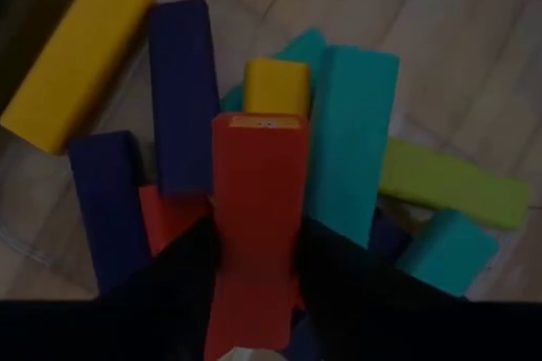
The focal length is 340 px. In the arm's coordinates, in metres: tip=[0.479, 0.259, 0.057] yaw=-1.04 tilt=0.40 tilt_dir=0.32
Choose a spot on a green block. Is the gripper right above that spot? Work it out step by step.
Green block: at (437, 182)
Spot straight below the gripper: (260, 235)
Gap right in the image ≈ 0.081 m
Gap up in the image ≈ 0.017 m
Image right, in the arm's axes = (cos(yaw), sin(yaw)) = (cos(-1.04), sin(-1.04)) = (0.506, -0.862)
Image up, in the arm's axes = (-sin(yaw), cos(yaw)) = (0.862, 0.506)
Move = gap right × image right + gap up × image up = 0.081 × (0.506, -0.862) + 0.017 × (0.862, 0.506) = (0.056, -0.061) m
Target = tip + move = (0.479, 0.259) + (0.056, -0.061) = (0.535, 0.198) m
Distance to move = √(0.056² + (-0.061)²) = 0.083 m
Lined up (within 0.02 m)? 0.083 ≥ 0.02, so no
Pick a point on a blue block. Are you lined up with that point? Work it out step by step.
Blue block: at (186, 95)
Spot straight below the gripper: (260, 235)
Gap right in the image ≈ -0.024 m
Gap up in the image ≈ 0.048 m
Image right, in the arm's axes = (cos(yaw), sin(yaw)) = (cos(-1.04), sin(-1.04)) = (0.506, -0.862)
Image up, in the arm's axes = (-sin(yaw), cos(yaw)) = (0.862, 0.506)
Move = gap right × image right + gap up × image up = -0.024 × (0.506, -0.862) + 0.048 × (0.862, 0.506) = (0.029, 0.045) m
Target = tip + move = (0.479, 0.259) + (0.029, 0.045) = (0.508, 0.304) m
Distance to move = √(0.029² + 0.045²) = 0.054 m
Lined up (within 0.02 m)? 0.054 ≥ 0.02, so no
